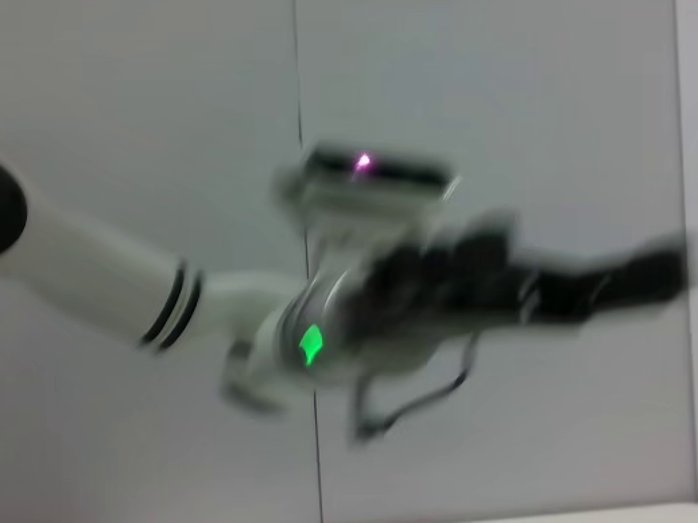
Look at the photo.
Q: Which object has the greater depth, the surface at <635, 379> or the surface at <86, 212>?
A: surface at <635, 379>
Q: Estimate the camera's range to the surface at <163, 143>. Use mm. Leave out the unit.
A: 757
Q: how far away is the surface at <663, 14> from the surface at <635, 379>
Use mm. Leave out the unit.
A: 382
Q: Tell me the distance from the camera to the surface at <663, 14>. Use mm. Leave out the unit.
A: 856
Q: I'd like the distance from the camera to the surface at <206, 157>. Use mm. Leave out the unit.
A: 767
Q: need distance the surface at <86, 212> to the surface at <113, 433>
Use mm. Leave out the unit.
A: 214
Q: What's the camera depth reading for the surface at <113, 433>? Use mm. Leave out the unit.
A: 787
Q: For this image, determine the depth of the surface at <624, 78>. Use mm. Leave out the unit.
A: 851
